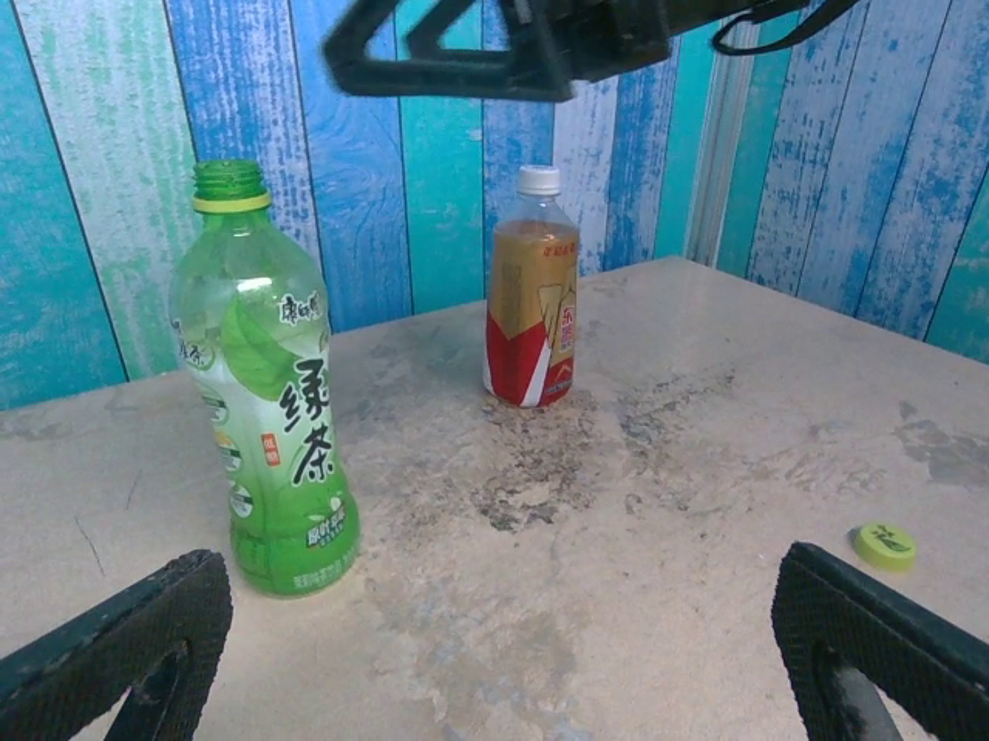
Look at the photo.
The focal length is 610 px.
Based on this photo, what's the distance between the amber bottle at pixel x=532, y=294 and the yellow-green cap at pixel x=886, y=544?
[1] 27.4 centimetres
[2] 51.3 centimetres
1
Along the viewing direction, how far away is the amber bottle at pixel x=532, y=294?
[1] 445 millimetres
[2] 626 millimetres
1
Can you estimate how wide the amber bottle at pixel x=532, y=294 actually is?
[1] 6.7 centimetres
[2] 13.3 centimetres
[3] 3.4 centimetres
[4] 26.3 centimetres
1
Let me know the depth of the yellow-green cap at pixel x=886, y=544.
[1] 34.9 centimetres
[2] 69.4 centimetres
1
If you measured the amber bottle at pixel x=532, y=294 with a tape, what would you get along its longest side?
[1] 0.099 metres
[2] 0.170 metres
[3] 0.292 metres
2
